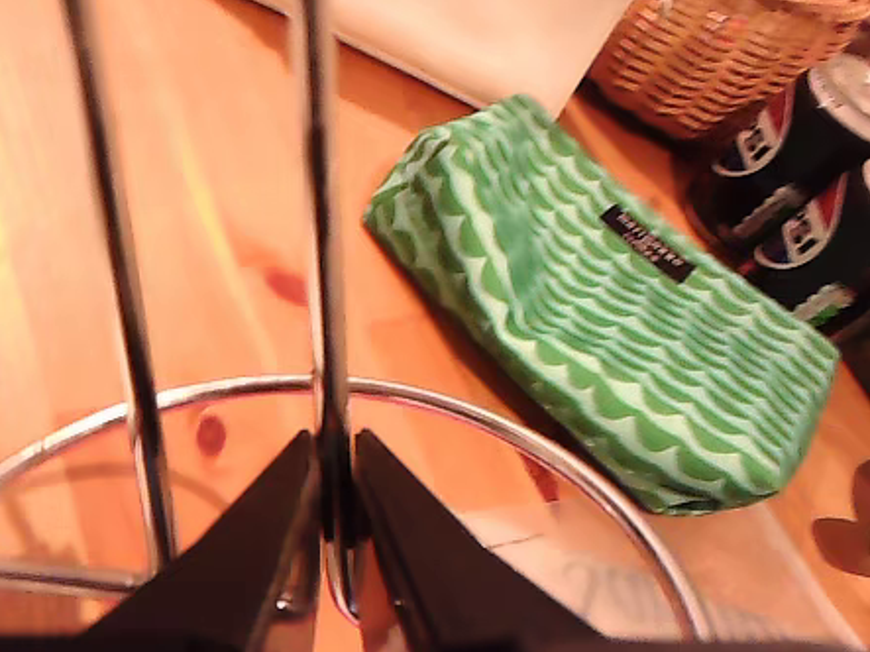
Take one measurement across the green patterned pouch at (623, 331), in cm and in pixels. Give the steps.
True size ≈ 21.0 cm
Opposite edges: (405, 154), (794, 470)
Apparent size = √((794 − 405)² + (470 − 154)²) = 501 px
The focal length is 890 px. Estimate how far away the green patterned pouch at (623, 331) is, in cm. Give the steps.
Distance = focal length × true size ÷ apparent size = 890 × 21.0 ÷ 501 = 37.3 cm
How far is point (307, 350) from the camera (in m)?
0.37
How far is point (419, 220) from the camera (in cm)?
40.2
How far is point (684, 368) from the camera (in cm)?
38.5
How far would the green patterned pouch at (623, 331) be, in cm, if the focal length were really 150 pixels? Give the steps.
Distance = focal length × true size ÷ apparent size = 150 × 21.0 ÷ 501 = 6.3 cm
